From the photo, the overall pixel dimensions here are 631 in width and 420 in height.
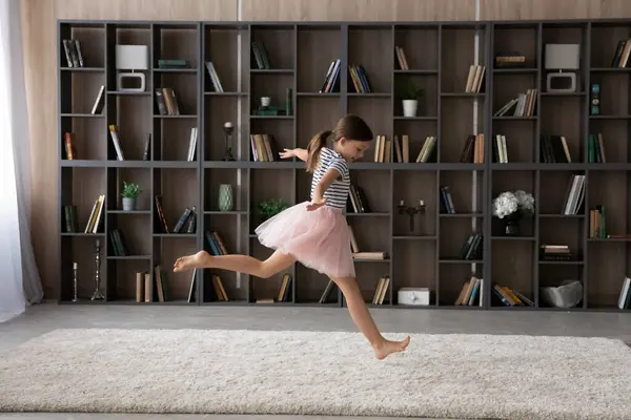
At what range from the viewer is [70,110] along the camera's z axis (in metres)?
7.35

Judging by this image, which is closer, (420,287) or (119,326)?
(119,326)

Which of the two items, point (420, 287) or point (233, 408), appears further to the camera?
point (420, 287)

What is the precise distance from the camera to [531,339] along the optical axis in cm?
530

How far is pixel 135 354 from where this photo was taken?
186 inches

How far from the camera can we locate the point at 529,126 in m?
7.25

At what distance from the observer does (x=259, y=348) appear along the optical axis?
194 inches

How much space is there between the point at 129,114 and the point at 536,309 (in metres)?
3.84

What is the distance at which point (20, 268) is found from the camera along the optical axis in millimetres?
6695

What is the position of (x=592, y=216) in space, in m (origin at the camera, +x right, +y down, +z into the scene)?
(2.29, 0.06, 6.98)

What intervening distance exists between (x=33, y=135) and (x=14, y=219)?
1059 mm

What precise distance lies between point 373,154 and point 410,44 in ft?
3.32

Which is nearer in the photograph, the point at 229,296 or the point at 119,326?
the point at 119,326

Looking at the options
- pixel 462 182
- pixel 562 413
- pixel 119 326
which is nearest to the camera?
pixel 562 413

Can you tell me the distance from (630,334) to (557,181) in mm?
1811

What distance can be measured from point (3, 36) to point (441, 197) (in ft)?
12.3

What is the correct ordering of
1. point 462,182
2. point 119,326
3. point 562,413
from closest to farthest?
1. point 562,413
2. point 119,326
3. point 462,182

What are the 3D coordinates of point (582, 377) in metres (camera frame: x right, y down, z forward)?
(1.33, 0.84, 4.22)

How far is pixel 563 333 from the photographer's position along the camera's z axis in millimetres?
5836

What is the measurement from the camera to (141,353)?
4754mm

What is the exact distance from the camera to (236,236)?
7.43 m

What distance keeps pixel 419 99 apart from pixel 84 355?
382 cm

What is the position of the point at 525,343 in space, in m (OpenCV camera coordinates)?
(1.28, 0.82, 5.14)
